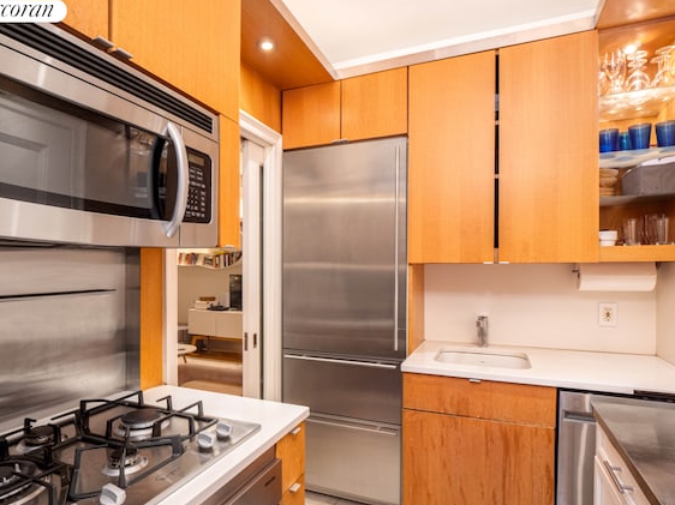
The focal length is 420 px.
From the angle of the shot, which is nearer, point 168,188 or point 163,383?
point 168,188

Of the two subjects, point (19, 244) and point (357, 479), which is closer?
point (19, 244)

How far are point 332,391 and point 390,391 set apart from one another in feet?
1.12

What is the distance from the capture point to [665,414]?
51.9 inches

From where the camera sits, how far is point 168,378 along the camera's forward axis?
5.23 ft

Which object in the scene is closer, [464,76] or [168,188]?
[168,188]

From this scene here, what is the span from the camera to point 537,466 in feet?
5.89

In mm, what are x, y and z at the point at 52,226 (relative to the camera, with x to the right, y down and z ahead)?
(-558, -51, 791)

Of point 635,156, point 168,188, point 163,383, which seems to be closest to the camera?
point 168,188

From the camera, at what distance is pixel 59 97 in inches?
32.2

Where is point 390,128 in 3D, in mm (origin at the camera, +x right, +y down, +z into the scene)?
(285, -666, 2278)

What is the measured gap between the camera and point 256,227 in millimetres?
2407

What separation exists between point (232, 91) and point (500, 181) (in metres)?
1.36

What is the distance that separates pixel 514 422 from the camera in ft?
6.02

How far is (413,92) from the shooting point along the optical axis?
2.24 metres

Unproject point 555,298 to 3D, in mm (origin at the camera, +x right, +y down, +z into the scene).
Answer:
(1206, 256, 2355)

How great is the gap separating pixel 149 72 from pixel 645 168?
2.02 meters

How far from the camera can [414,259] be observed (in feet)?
7.28

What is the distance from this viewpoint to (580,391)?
1.74 meters

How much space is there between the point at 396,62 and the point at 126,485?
7.22ft

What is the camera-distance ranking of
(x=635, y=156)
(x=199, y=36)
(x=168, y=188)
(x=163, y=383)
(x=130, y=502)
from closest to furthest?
1. (x=130, y=502)
2. (x=168, y=188)
3. (x=199, y=36)
4. (x=163, y=383)
5. (x=635, y=156)

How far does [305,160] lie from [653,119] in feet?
5.85

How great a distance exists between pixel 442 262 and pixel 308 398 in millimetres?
1099
